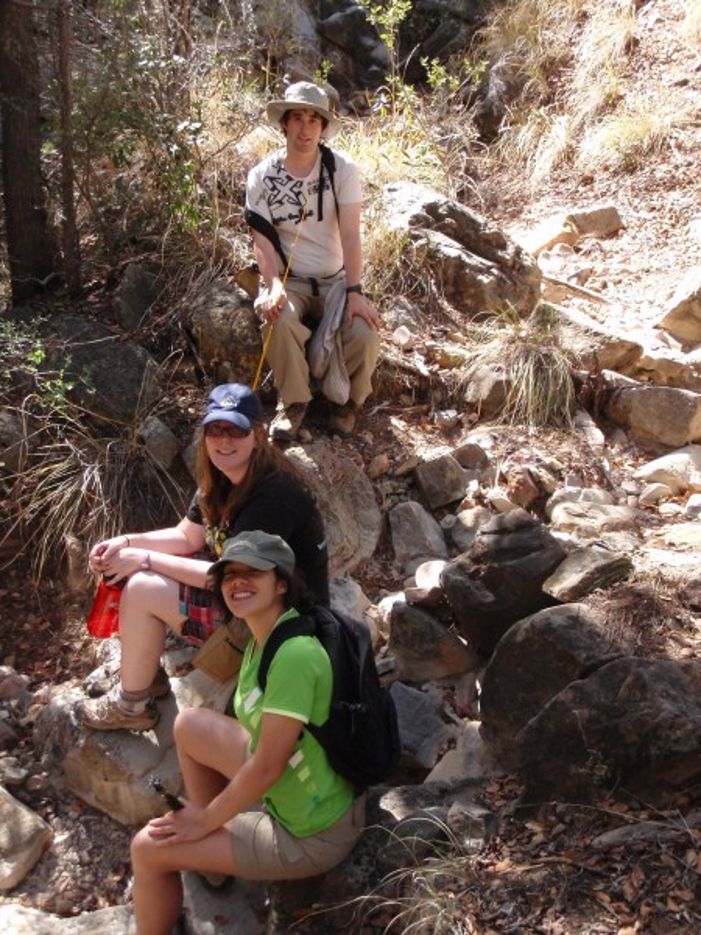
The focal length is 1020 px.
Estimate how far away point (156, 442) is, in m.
4.82
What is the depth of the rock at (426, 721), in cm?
371.3
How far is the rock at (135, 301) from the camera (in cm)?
552.3
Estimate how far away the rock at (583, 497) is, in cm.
468.4
